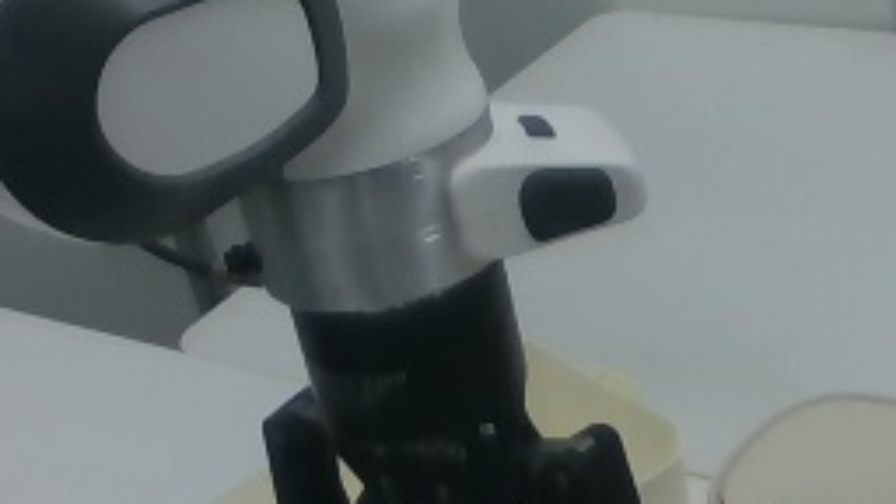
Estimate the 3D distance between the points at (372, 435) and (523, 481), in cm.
5.5
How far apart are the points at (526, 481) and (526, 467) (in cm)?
0.5
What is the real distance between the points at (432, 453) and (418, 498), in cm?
2.3
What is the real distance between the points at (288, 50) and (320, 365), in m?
0.136
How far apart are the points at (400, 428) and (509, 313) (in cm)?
5.4
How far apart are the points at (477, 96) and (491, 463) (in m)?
0.127
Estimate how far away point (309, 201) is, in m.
0.664
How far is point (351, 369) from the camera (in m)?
0.703
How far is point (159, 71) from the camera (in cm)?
58.3
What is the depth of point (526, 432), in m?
0.734
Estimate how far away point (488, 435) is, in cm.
72.3
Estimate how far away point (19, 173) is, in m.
0.585
